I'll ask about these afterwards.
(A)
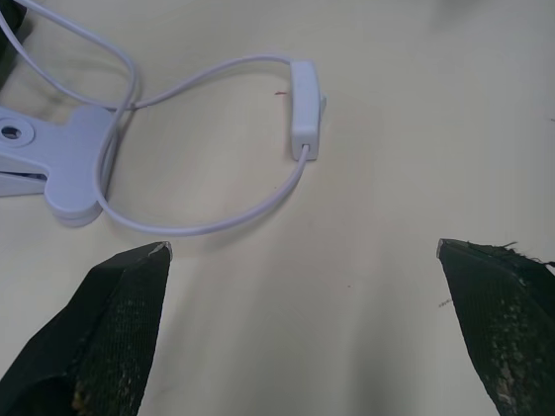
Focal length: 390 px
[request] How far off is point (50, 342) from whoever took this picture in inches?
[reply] 2.4
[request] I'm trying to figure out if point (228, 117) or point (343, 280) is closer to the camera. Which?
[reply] point (343, 280)
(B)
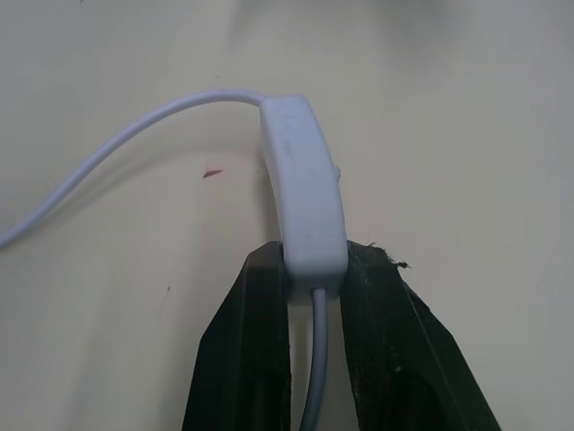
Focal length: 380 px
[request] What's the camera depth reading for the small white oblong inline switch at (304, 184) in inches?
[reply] 3.5
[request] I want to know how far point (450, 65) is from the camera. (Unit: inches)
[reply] 6.7
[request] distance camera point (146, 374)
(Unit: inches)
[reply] 4.2
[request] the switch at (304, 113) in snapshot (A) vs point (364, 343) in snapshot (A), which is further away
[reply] switch at (304, 113) in snapshot (A)
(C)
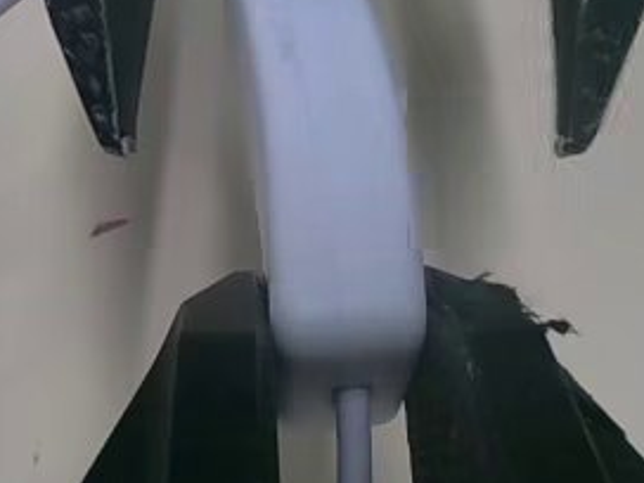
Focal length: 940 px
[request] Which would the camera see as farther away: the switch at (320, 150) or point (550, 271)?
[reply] point (550, 271)
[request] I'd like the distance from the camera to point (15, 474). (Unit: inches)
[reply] 6.0
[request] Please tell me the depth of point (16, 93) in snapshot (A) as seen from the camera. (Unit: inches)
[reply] 10.2
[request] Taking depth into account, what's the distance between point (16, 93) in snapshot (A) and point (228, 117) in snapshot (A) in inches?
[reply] 5.8
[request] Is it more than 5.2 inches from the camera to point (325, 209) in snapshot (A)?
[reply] Yes.
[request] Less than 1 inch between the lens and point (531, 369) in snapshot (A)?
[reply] No.
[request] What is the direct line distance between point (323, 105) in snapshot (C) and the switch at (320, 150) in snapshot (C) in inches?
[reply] 0.2
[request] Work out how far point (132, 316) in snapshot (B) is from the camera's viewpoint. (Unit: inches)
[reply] 4.5
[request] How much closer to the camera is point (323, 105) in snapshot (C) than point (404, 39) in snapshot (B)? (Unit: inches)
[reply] 3.7
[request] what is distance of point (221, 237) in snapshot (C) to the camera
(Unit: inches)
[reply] 6.8
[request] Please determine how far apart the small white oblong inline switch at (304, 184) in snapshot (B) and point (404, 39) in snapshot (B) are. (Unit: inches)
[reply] 5.2
